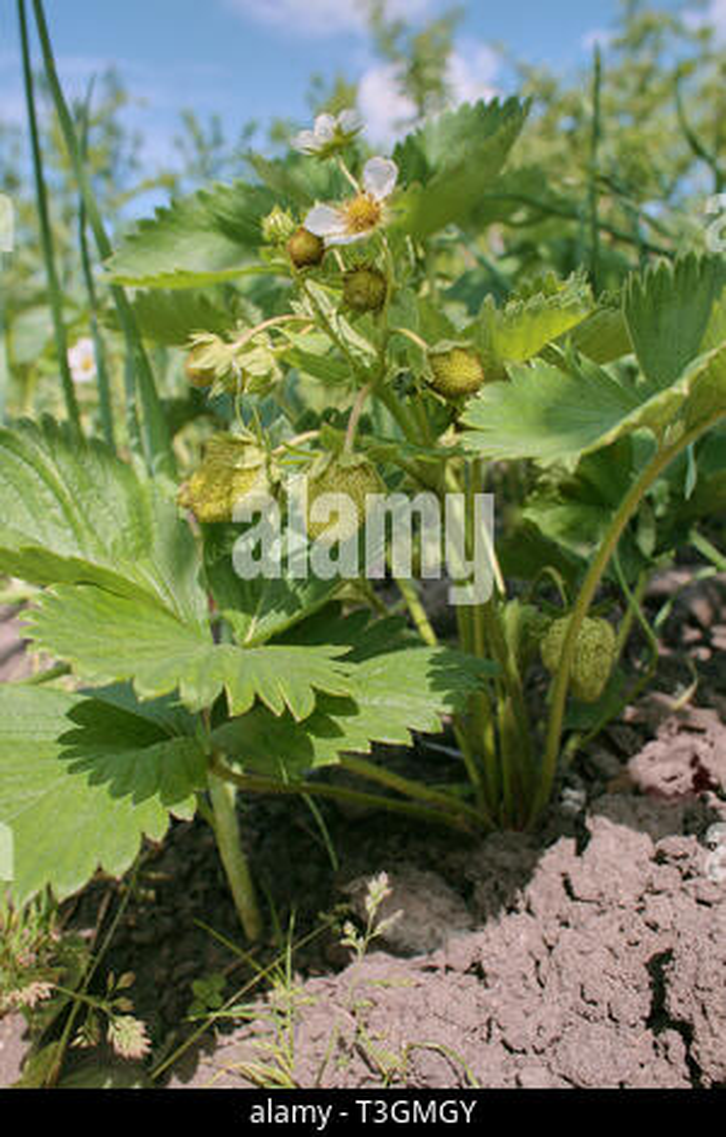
In the real world, how long is the white strawberry flower at x=356, y=209? Answer in a sentence.
Answer:
Along its longest axis, the white strawberry flower at x=356, y=209 measures 18 mm.
Quick check: how far is the plant stem at x=340, y=797 from the white strawberry flower at x=356, y=209? Answer in a sentence.
Answer:
The direct distance between the plant stem at x=340, y=797 and the white strawberry flower at x=356, y=209 works out to 125 mm.
Please identify which of the white strawberry flower at x=356, y=209 and the plant stem at x=340, y=797 is nearest the camera. Answer in a sentence.
Answer:
The white strawberry flower at x=356, y=209 and the plant stem at x=340, y=797 differ in depth, and the closer of them is the white strawberry flower.
Give me the direct distance from the green leaf at x=177, y=654 to the green unripe strawberry at x=223, y=480. Answer in a sentence.
Answer:
A straight line from the green leaf at x=177, y=654 to the green unripe strawberry at x=223, y=480 would be 34 mm long.
